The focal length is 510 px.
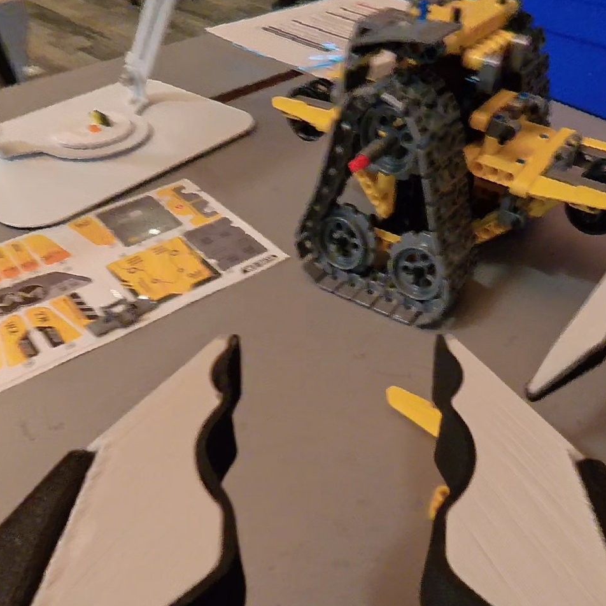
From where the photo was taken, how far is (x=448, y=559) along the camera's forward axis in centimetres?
6.6

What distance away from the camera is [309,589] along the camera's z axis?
0.17m

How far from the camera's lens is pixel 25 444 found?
22.9cm

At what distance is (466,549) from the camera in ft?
0.22

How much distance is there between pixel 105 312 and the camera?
287 millimetres

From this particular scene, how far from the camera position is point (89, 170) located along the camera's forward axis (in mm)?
420

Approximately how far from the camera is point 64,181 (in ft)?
1.34

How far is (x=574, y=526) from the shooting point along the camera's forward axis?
0.07m

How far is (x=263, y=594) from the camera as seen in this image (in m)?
0.17
